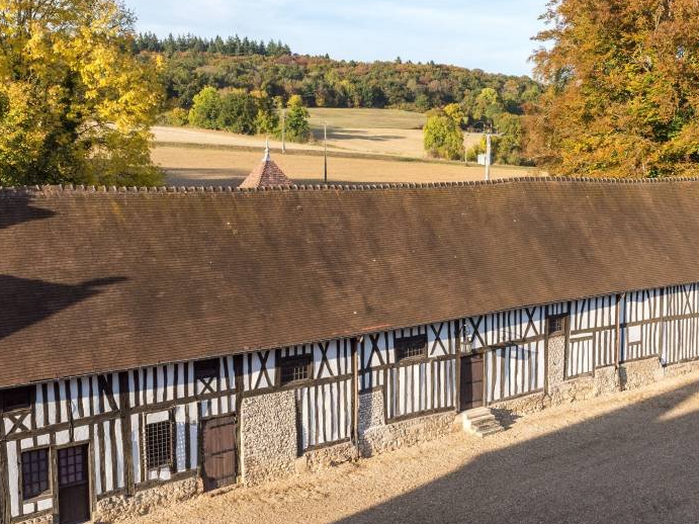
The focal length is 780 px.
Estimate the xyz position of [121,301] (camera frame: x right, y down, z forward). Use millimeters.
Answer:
(-3769, 653, 13832)

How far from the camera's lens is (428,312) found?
51.8 feet

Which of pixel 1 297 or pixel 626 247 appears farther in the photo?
pixel 626 247

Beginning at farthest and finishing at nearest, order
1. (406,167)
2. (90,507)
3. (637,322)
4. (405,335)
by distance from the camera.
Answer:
(406,167)
(637,322)
(405,335)
(90,507)

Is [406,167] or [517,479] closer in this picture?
[517,479]

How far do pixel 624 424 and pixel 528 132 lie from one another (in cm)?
1840

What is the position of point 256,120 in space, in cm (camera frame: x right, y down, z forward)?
(-909, -1413, 7946)

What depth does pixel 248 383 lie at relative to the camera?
14.2 m

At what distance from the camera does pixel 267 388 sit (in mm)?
14380

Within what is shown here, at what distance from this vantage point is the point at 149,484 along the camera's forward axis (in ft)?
44.7

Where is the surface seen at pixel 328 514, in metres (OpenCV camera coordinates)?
(-0.31, 4.17, 13.35)

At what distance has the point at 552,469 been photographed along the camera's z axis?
578 inches

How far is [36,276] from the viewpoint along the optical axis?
45.0 feet

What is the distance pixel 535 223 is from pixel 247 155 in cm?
4611

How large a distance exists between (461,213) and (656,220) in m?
6.47

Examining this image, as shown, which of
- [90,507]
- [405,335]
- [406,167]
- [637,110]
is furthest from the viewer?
[406,167]

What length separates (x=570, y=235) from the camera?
19.6m

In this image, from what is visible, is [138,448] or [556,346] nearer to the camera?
[138,448]

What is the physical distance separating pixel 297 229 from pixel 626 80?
57.5 feet

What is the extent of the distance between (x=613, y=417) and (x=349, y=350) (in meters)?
6.70

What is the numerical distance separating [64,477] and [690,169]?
23499 mm

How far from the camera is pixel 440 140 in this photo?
75618 millimetres

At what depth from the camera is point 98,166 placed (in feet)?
84.8
